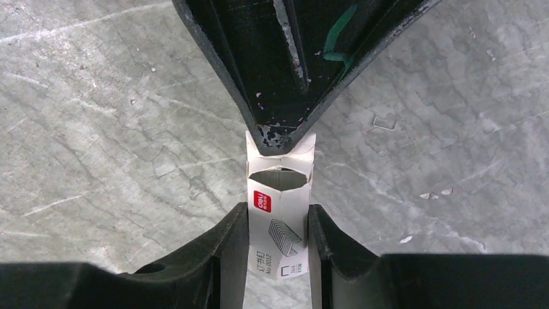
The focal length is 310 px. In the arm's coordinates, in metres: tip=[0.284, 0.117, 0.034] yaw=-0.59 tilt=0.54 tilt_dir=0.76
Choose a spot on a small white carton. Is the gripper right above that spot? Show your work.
Small white carton: at (278, 225)
Going straight down, the gripper lands at: (280, 211)
Error right in the picture: about -0.002 m
Error up in the picture: about 0.003 m
Picture right, in the arm's axes = (cos(yaw), sin(yaw)) = (cos(-0.59), sin(-0.59)) = (0.831, -0.556)
Picture up, in the arm's axes = (-sin(yaw), cos(yaw)) = (0.556, 0.831)
Move = error right * picture right + error up * picture up = -0.002 * (0.831, -0.556) + 0.003 * (0.556, 0.831) = (0.000, 0.004) m
Target = tip + move = (0.284, 0.117) + (0.000, 0.004) = (0.284, 0.121) m
Distance to move = sqrt(0.000^2 + 0.004^2) = 0.004 m
Lined up (within 0.02 m)? 0.004 < 0.02, so yes
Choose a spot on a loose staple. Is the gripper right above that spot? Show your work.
Loose staple: at (384, 123)
Going straight down, the gripper lands at: (280, 211)
Error right in the picture: about 0.060 m
Error up in the picture: about 0.034 m
Picture right, in the arm's axes = (cos(yaw), sin(yaw)) = (cos(-0.59), sin(-0.59)) = (0.831, -0.556)
Picture up, in the arm's axes = (-sin(yaw), cos(yaw)) = (0.556, 0.831)
Move = error right * picture right + error up * picture up = 0.060 * (0.831, -0.556) + 0.034 * (0.556, 0.831) = (0.069, -0.005) m
Target = tip + move = (0.284, 0.117) + (0.069, -0.005) = (0.353, 0.112) m
Distance to move = sqrt(0.069^2 + (-0.005)^2) = 0.069 m
Lined up (within 0.02 m)? 0.069 >= 0.02, so no
